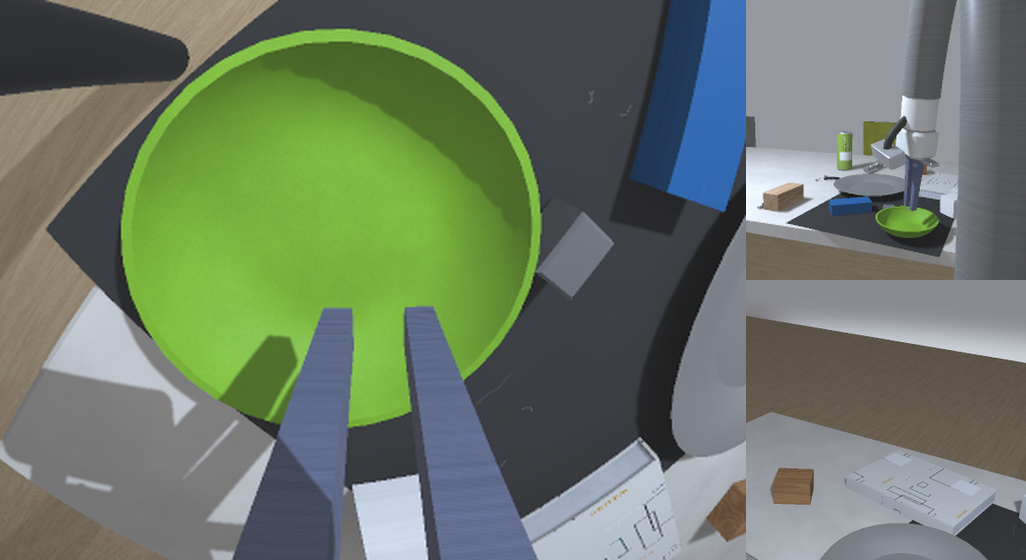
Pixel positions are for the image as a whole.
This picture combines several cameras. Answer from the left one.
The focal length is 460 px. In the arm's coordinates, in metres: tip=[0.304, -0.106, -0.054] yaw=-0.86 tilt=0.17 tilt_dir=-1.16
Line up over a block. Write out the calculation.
Block: pixel (569, 246)
Going straight down, the gripper lands at: (359, 268)
Error right in the image ≈ 0.064 m
Error up in the image ≈ 0.008 m
Image right, in the arm's axes = (cos(yaw), sin(yaw)) = (cos(-0.86), sin(-0.86)) = (0.652, -0.758)
Image up, in the arm's axes = (-sin(yaw), cos(yaw)) = (0.758, 0.652)
Move = error right × image right + error up × image up = 0.064 × (0.652, -0.758) + 0.008 × (0.758, 0.652) = (0.048, -0.043) m
New position = tip + move = (0.304, -0.106) + (0.048, -0.043) = (0.352, -0.149) m
Length of the move = √(0.048² + (-0.043)²) = 0.064 m
Lined up before the move (within 0.02 m)? 0.064 ≥ 0.02, so no
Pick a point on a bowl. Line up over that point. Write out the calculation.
Bowl: pixel (327, 217)
Going straight down, the gripper lands at: (359, 268)
Error right in the image ≈ -0.010 m
Error up in the image ≈ 0.018 m
Image right, in the arm's axes = (cos(yaw), sin(yaw)) = (cos(-0.86), sin(-0.86)) = (0.652, -0.758)
Image up, in the arm's axes = (-sin(yaw), cos(yaw)) = (0.758, 0.652)
Move = error right × image right + error up × image up = -0.010 × (0.652, -0.758) + 0.018 × (0.758, 0.652) = (0.007, 0.019) m
New position = tip + move = (0.304, -0.106) + (0.007, 0.019) = (0.311, -0.087) m
Length of the move = √(0.007² + 0.019²) = 0.02025 m
Lined up before the move (within 0.02 m)? 0.02025 ≥ 0.02, so no
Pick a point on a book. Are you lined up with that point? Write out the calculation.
Book: pixel (605, 531)
Going straight down, the gripper lands at: (359, 268)
Error right in the image ≈ 0.138 m
Error up in the image ≈ -0.182 m
Image right, in the arm's axes = (cos(yaw), sin(yaw)) = (cos(-0.86), sin(-0.86)) = (0.652, -0.758)
Image up, in the arm's axes = (-sin(yaw), cos(yaw)) = (0.758, 0.652)
Move = error right × image right + error up × image up = 0.138 × (0.652, -0.758) + (-0.182) × (0.758, 0.652) = (-0.048, -0.223) m
New position = tip + move = (0.304, -0.106) + (-0.048, -0.223) = (0.256, -0.329) m
Length of the move = √((-0.048)² + (-0.223)²) = 0.228 m
Lined up (within 0.02 m)? 0.228 ≥ 0.02, so no
